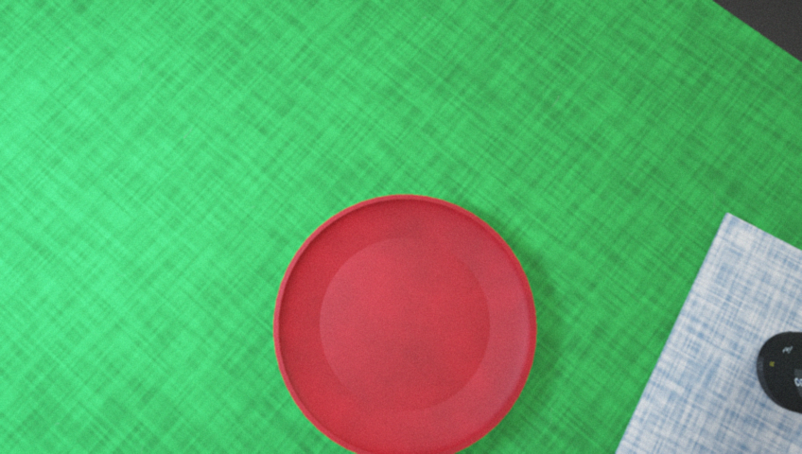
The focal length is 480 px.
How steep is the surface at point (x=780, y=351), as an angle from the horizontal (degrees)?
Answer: 90 degrees
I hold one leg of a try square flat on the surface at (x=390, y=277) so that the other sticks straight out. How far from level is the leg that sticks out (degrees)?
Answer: 90 degrees
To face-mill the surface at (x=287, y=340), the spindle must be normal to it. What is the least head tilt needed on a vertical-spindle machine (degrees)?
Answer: 31 degrees
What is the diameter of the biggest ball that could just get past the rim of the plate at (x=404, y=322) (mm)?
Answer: 237 mm
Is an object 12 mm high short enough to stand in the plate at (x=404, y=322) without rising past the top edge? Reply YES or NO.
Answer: YES
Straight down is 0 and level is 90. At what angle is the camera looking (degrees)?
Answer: 9 degrees
